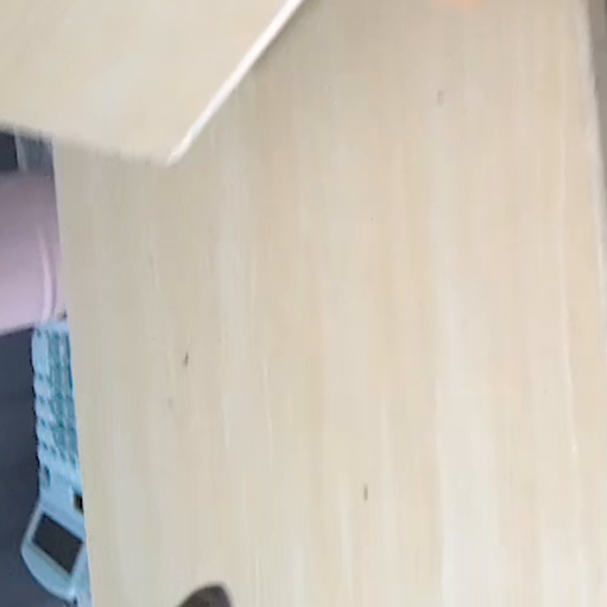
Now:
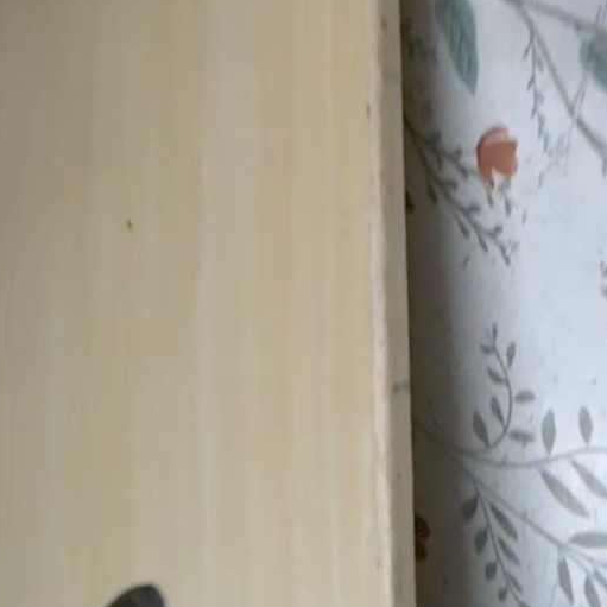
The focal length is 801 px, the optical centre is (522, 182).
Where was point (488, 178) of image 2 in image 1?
[438, 351]
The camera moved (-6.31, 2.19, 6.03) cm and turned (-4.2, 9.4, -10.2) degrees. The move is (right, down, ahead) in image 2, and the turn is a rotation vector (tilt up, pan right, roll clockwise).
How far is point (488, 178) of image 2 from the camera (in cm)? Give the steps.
Match in image 1: (438, 351)
Lens distortion: small, but non-square pixels can throw off triangulation
Depth ≈ 17.4 cm
